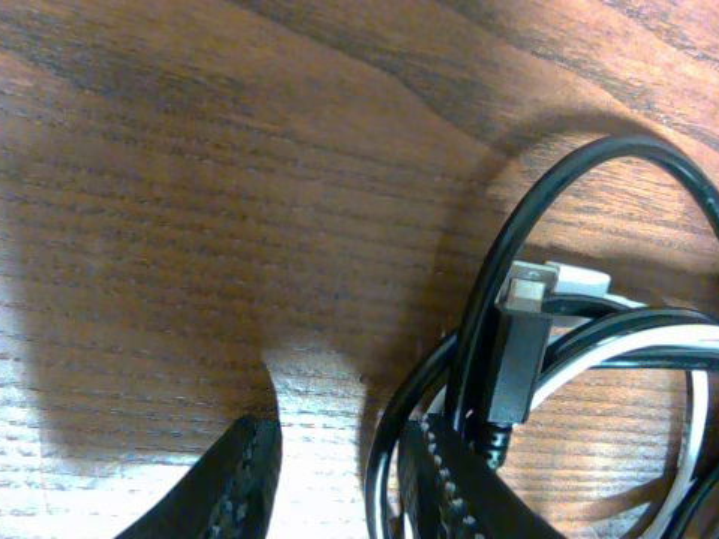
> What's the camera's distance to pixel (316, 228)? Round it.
0.09 metres
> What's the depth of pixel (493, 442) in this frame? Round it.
0.09 metres
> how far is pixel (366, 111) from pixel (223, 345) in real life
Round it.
0.05 metres
